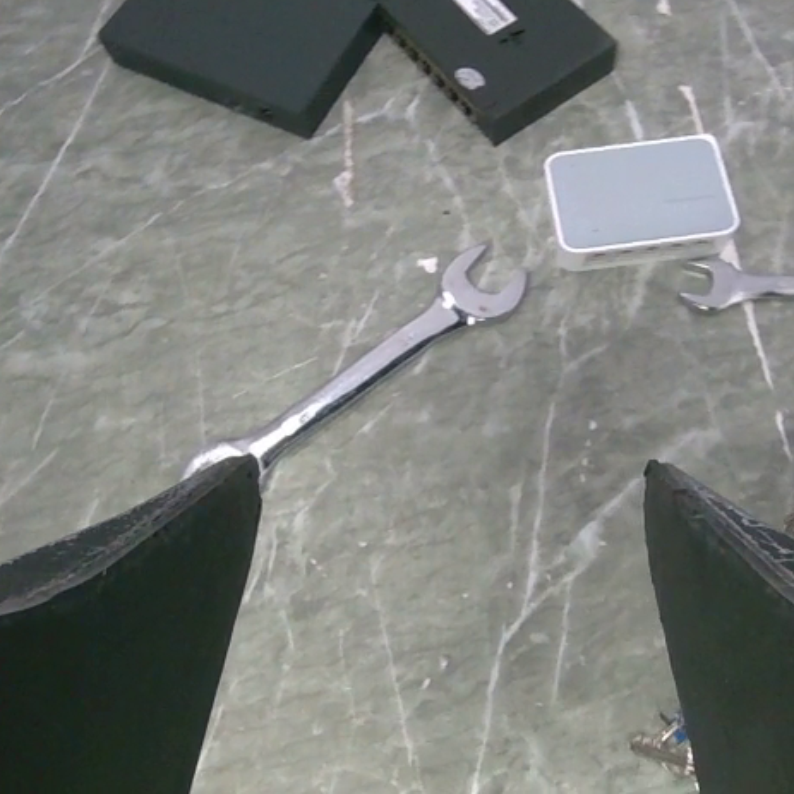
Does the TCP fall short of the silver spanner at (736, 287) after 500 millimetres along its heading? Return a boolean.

False

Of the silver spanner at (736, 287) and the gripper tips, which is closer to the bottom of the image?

The gripper tips

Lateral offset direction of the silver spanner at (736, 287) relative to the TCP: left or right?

Right

